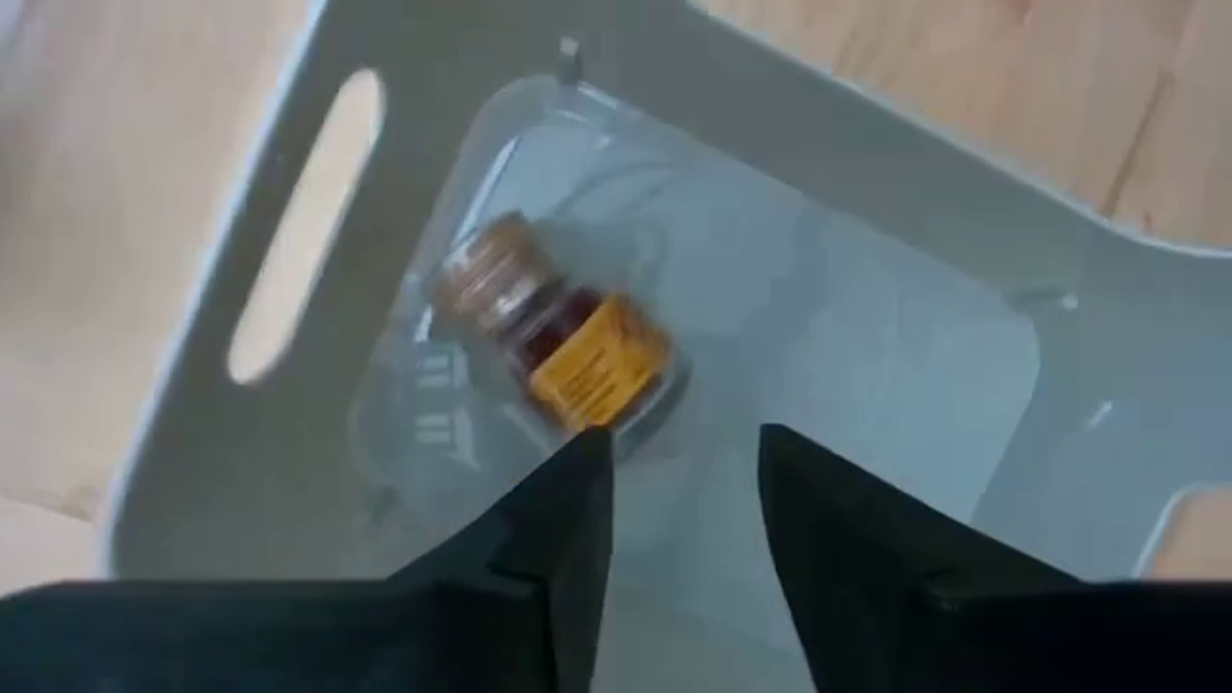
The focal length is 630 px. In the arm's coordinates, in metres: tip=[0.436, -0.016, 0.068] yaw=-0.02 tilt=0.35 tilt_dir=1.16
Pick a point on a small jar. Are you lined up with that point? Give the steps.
Small jar: pixel (597, 364)
Where the gripper would land: (642, 428)
Offset right in the image ≈ -0.011 m
Offset up in the image ≈ 0.016 m
Image right, in the arm's axes = (cos(yaw), sin(yaw)) = (cos(-0.02), sin(-0.02)) = (1.000, -0.020)
Image up, in the arm's axes = (-sin(yaw), cos(yaw)) = (0.020, 1.000)
Move = offset right × image right + offset up × image up = -0.011 × (1.000, -0.020) + 0.016 × (0.020, 1.000) = (-0.011, 0.016) m
New position = tip + move = (0.436, -0.016) + (-0.011, 0.016) = (0.425, 0.000) m
Distance to move = √((-0.011)² + 0.016²) = 0.019 m
Lined up (within 0.02 m)? 0.019 < 0.02, so yes
